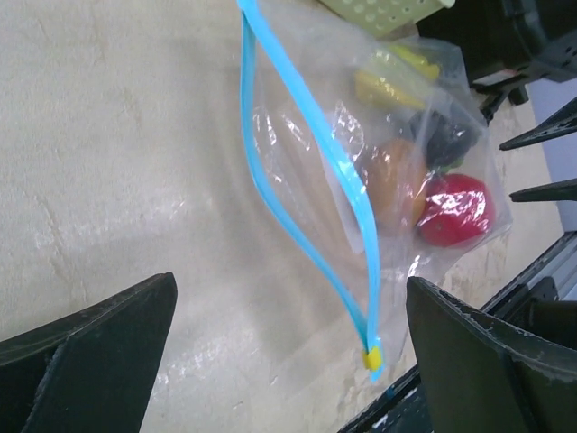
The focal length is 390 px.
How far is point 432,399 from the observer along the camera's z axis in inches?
4.46

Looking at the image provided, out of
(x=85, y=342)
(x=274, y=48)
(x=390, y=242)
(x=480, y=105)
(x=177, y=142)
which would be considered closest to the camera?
(x=85, y=342)

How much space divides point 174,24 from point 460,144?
0.853ft

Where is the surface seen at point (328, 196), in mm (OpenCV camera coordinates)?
(34, -17, 326)

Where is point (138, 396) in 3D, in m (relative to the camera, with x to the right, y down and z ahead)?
(-0.045, 0.054, 0.117)

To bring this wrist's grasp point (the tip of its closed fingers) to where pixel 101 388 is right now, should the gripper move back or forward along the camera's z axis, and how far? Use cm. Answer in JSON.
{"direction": "back", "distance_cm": 5.2}

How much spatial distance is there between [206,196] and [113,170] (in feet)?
0.193

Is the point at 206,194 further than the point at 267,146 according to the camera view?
No

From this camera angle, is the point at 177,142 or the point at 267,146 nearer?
the point at 177,142

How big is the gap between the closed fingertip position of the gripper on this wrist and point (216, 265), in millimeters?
120

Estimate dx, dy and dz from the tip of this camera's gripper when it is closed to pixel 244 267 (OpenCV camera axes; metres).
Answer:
(-0.030, 0.010, 0.123)

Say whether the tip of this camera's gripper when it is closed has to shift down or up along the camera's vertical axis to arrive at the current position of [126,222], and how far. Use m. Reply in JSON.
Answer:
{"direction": "up", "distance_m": 0.022}

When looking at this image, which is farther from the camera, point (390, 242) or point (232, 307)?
point (390, 242)

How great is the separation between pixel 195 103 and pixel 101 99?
59mm

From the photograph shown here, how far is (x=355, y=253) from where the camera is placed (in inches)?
13.10

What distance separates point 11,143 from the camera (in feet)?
0.664

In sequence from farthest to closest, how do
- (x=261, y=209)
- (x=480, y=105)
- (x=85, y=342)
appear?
(x=480, y=105)
(x=261, y=209)
(x=85, y=342)

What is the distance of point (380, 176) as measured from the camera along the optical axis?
33.4 cm

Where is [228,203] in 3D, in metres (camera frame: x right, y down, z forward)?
(-0.041, -0.009, 0.271)

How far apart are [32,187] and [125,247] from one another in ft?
0.180

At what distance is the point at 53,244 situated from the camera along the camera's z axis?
207mm

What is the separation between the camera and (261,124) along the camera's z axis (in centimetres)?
29.7

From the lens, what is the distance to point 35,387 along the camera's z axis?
0.074 m

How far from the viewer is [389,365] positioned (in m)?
0.342

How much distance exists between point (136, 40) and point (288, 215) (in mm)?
154

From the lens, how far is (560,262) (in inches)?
23.88
